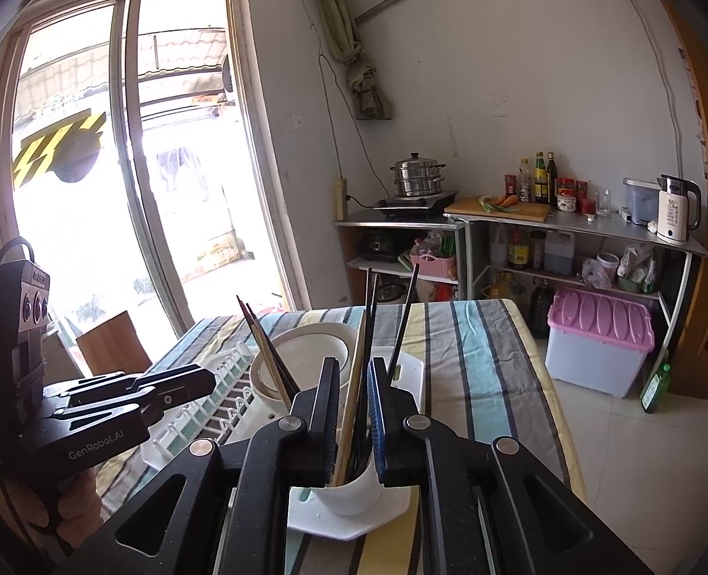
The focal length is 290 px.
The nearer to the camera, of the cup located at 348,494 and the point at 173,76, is the cup located at 348,494.
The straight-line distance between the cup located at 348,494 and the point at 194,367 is 15.8 cm.
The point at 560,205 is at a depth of 104.1 cm.
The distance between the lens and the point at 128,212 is 93.3 cm.
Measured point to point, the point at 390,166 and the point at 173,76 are 241.9 cm apart.
